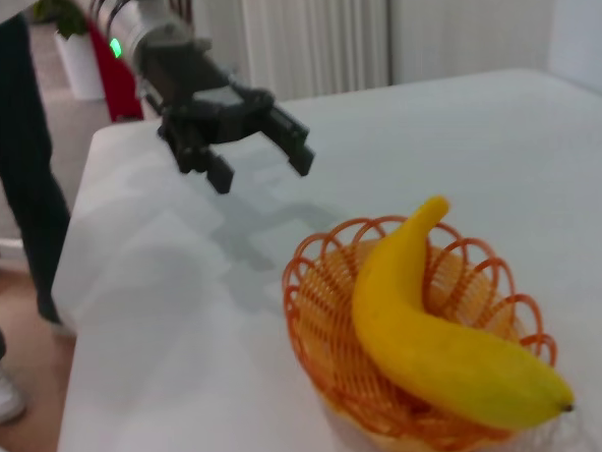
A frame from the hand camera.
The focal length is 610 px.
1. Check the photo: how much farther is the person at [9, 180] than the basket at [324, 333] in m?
0.96 m
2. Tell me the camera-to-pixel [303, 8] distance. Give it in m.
1.92 m
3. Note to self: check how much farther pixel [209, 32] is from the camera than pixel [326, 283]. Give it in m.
2.05 m
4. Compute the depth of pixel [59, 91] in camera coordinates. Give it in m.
3.81 m
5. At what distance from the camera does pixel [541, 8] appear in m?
1.07 m
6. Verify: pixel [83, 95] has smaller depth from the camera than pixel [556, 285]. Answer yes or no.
no
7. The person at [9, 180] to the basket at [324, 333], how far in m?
1.16 m
